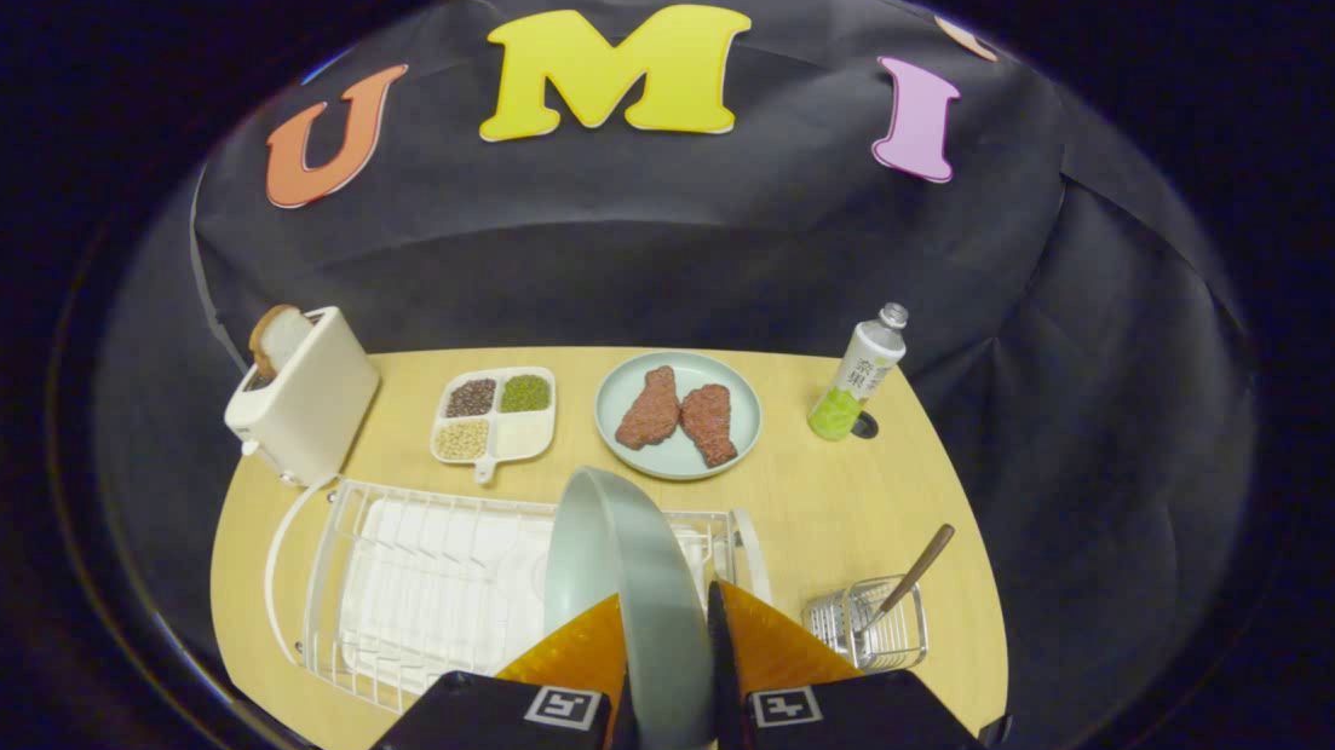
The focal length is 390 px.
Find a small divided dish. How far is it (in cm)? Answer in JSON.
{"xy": [518, 432], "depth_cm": 44.7}
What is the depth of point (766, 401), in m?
0.524
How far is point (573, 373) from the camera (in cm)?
54.1
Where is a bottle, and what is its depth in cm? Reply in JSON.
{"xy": [873, 353], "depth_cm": 36.5}
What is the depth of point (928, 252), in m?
0.530
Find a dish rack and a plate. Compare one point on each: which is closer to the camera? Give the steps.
Dish rack: pixel (432, 559), depth: about 31.5 cm
Plate: pixel (674, 462), depth: about 44.3 cm
Depths: 31.5 < 44.3
Closer: dish rack
